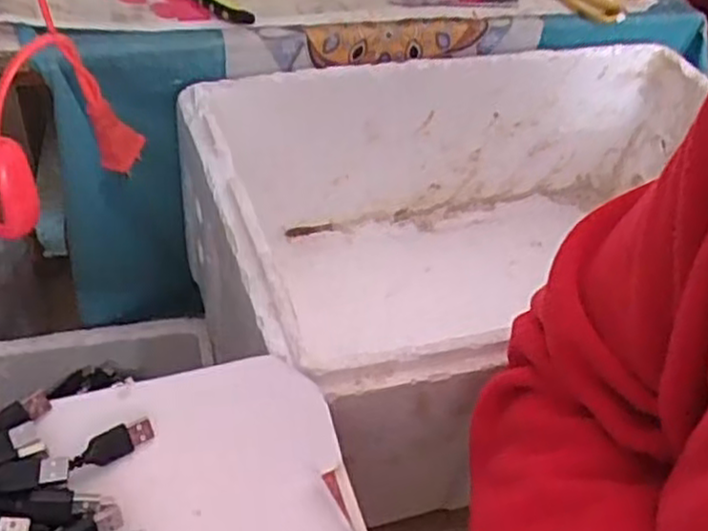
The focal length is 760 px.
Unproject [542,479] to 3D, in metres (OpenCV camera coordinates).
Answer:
(0.093, 0.106, 0.378)

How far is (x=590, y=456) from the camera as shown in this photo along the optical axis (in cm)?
37.2

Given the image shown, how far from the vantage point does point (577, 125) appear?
0.839 meters

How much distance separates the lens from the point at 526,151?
2.759 ft

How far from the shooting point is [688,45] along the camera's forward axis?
0.835 m

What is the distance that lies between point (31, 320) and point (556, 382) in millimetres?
815

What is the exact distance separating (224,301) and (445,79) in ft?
1.046

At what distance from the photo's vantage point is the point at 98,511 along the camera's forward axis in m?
0.348

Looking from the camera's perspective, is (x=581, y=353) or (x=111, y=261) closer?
(x=581, y=353)

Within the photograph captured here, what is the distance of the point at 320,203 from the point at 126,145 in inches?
14.52

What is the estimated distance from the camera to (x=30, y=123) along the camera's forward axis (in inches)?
35.44

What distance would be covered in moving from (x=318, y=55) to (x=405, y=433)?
36.4cm

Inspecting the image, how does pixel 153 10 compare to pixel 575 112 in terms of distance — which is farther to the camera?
pixel 575 112

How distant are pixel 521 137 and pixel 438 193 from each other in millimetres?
107

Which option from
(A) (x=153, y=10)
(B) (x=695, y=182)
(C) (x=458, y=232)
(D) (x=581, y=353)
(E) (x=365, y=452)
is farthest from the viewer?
(C) (x=458, y=232)

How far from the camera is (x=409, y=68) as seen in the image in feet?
2.356

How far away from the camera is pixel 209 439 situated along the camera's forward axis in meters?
0.399

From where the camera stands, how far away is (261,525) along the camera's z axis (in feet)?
1.224

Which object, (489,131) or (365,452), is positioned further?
(489,131)

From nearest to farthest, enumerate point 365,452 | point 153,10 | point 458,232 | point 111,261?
point 365,452, point 153,10, point 111,261, point 458,232

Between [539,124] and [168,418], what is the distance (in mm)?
561

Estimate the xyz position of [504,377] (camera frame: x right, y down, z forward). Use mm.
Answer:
(86, 64, 435)

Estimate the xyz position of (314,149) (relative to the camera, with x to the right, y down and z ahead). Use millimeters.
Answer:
(-39, -113, 732)
